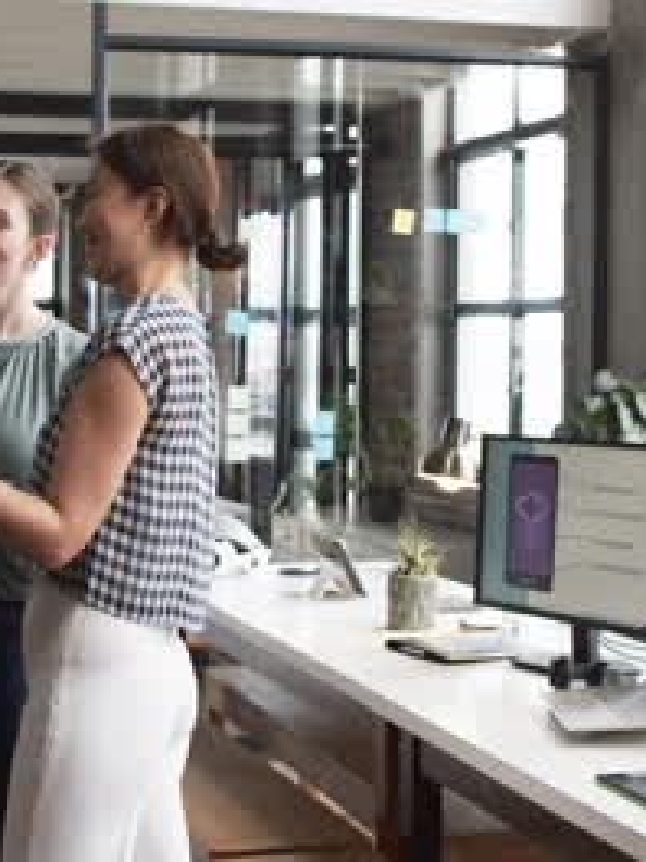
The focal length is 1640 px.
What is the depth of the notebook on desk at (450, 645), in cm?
334.4
